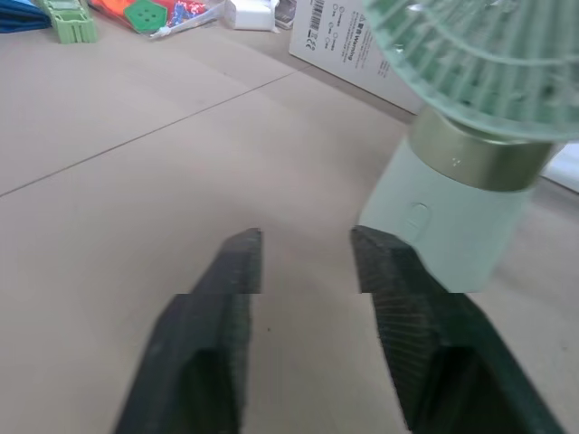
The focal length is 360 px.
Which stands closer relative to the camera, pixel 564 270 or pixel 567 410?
pixel 567 410

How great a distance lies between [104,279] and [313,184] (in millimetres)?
135

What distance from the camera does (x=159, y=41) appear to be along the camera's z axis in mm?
361

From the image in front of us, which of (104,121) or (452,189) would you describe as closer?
(452,189)

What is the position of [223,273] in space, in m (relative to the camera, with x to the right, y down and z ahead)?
(-0.013, 0.012, 0.075)

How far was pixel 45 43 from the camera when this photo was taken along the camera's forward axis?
309 millimetres

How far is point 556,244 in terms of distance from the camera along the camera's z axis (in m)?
0.243

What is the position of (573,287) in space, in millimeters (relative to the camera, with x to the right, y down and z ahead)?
(174, 45, 213)

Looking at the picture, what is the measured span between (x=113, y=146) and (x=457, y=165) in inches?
7.93

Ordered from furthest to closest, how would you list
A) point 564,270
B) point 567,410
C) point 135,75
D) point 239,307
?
point 135,75 > point 564,270 > point 567,410 > point 239,307

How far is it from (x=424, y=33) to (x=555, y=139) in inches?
2.01

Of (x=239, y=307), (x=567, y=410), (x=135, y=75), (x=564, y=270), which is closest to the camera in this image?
(x=239, y=307)

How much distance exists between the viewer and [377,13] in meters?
0.119

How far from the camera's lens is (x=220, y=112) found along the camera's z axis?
0.927ft

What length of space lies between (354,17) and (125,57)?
0.217 m

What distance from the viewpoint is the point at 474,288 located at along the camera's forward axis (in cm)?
18.4

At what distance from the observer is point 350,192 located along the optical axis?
0.237 metres

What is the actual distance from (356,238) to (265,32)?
42.1cm

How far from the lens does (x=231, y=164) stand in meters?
0.237

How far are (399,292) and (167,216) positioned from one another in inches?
5.94

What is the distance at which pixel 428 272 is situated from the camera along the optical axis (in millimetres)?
73

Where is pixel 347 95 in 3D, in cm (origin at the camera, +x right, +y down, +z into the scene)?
(6.0, -11.9, 35.6)

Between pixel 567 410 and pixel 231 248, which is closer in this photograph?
pixel 231 248
